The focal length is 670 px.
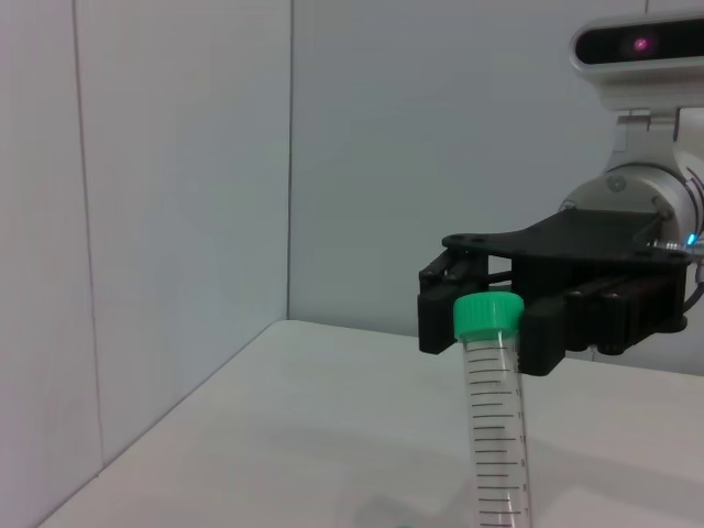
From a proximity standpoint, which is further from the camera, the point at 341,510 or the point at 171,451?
the point at 171,451

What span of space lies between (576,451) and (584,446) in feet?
0.044

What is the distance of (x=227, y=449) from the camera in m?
0.566

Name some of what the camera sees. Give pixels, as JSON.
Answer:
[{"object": "test tube", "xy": [495, 439]}]

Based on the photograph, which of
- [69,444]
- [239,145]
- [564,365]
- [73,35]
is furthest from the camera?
[564,365]

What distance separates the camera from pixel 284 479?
20.83 inches

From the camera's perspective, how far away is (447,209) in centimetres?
78.1

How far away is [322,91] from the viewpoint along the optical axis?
2.563 feet

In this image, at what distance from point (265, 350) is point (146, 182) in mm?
302

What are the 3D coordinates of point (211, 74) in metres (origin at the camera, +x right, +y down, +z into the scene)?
(-0.118, -0.171, 0.599)

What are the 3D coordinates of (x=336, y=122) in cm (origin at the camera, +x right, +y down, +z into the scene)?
(-1.0, -16.9, 78.7)

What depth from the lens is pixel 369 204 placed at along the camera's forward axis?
803 millimetres

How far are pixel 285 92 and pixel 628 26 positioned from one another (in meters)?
0.490

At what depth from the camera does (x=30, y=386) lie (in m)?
0.438

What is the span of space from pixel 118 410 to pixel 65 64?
269 mm

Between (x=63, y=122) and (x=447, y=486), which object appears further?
(x=447, y=486)

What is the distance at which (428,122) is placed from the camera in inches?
29.89

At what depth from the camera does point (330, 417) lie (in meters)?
0.627
